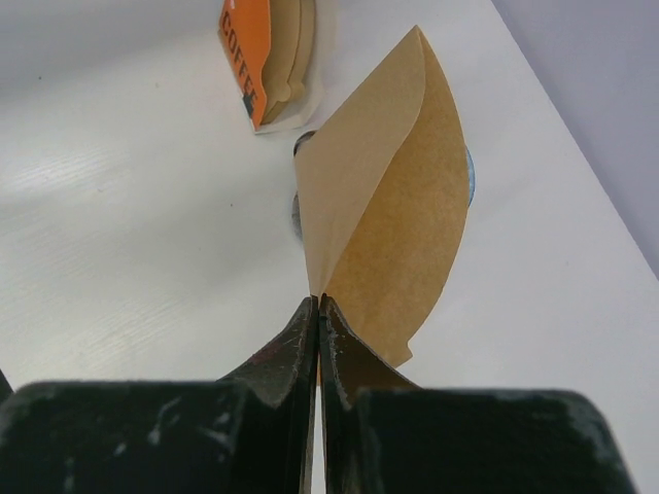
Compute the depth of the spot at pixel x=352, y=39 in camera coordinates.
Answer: 478 mm
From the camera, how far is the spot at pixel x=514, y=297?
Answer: 478 mm
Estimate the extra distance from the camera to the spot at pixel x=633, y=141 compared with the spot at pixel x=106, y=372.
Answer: 185 mm
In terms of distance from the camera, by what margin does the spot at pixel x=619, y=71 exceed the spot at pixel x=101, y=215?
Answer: 139 mm
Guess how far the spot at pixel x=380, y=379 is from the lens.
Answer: 77 mm
